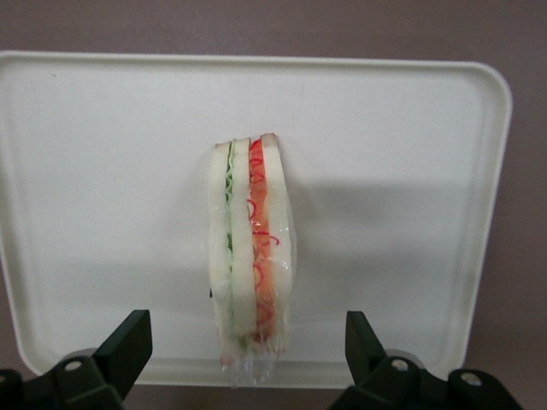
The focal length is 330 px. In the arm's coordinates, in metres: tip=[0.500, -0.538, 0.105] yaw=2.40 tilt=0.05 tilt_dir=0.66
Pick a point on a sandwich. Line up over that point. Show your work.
Sandwich: at (251, 256)
Where the gripper would land: (253, 296)
Offset right in the image ≈ -0.001 m
Offset up in the image ≈ 0.021 m
Image right, in the arm's axes = (cos(yaw), sin(yaw)) = (cos(2.40), sin(2.40)) = (-0.737, 0.675)
Image up, in the arm's axes = (-sin(yaw), cos(yaw)) = (-0.675, -0.737)
Move = offset right × image right + offset up × image up = -0.001 × (-0.737, 0.675) + 0.021 × (-0.675, -0.737) = (-0.013, -0.016) m
Goal = tip + move = (0.500, -0.538) + (-0.013, -0.016) = (0.487, -0.554) m
Distance to move = √((-0.013)² + (-0.016)²) = 0.021 m
Lined up to begin with (within 0.02 m)? 0.021 ≥ 0.02, so no
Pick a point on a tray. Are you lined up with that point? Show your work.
Tray: at (102, 171)
Where the gripper would land: (253, 296)
Offset right in the image ≈ -0.120 m
Offset up in the image ≈ 0.061 m
Image right, in the arm's axes = (cos(yaw), sin(yaw)) = (cos(2.40), sin(2.40)) = (-0.737, 0.675)
Image up, in the arm's axes = (-sin(yaw), cos(yaw)) = (-0.675, -0.737)
Move = offset right × image right + offset up × image up = -0.120 × (-0.737, 0.675) + 0.061 × (-0.675, -0.737) = (0.047, -0.126) m
Goal = tip + move = (0.500, -0.538) + (0.047, -0.126) = (0.547, -0.664) m
Distance to move = √(0.047² + (-0.126)²) = 0.134 m
Lined up (within 0.02 m)? 0.134 ≥ 0.02, so no
